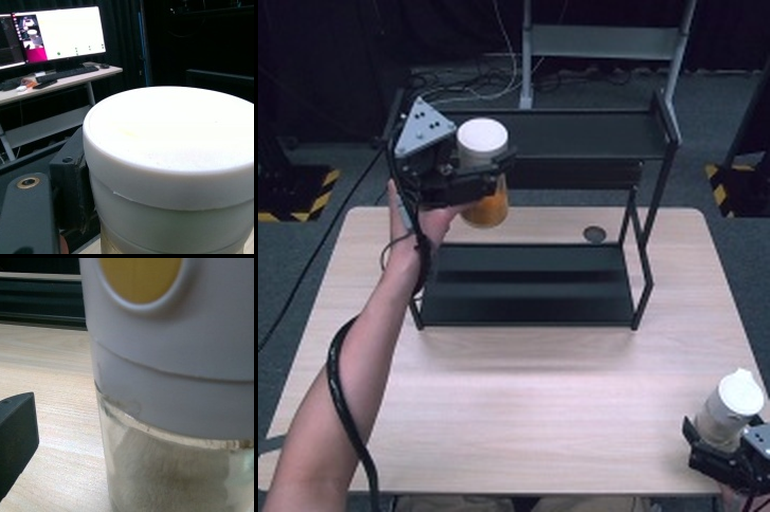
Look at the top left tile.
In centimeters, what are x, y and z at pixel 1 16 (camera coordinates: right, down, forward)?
(-80.6, -71.7, 157.0)

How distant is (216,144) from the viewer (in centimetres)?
6.1

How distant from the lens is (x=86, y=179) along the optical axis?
0.260ft

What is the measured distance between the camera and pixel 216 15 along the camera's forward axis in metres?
1.085

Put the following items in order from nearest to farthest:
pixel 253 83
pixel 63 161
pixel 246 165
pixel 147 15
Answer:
pixel 246 165 < pixel 63 161 < pixel 253 83 < pixel 147 15

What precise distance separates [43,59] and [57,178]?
1.832 metres

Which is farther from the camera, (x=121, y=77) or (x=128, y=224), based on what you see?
(x=121, y=77)

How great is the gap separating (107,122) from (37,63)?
1.836 m

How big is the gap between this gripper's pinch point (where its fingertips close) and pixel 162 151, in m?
0.054

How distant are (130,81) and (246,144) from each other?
94.37 inches

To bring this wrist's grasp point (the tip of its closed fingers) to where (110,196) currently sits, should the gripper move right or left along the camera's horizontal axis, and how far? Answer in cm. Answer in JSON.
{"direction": "left", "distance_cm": 2.6}

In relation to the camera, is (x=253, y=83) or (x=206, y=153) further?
(x=253, y=83)

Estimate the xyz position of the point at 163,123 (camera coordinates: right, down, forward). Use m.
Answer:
(0.012, -0.001, 0.073)

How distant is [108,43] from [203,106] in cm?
220.6

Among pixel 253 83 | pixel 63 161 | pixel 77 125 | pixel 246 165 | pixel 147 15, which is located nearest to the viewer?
pixel 246 165

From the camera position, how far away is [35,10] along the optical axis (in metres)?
1.615

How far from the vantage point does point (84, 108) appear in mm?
2014

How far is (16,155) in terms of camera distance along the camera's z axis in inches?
74.69

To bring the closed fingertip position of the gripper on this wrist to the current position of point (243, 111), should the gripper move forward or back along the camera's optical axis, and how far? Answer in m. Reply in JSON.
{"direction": "back", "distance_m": 0.035}

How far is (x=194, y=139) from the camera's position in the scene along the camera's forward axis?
6.4cm

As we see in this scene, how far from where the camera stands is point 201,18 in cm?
117.4

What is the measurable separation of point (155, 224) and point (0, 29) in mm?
1860

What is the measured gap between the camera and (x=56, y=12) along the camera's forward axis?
165.7 cm

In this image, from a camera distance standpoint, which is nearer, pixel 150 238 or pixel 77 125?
pixel 150 238

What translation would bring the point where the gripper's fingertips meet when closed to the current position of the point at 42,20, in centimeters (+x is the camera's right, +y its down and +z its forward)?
(-60.3, -74.2, 153.3)

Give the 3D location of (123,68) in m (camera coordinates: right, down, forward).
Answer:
(-0.031, -0.586, 2.307)

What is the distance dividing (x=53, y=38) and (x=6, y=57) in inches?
13.27
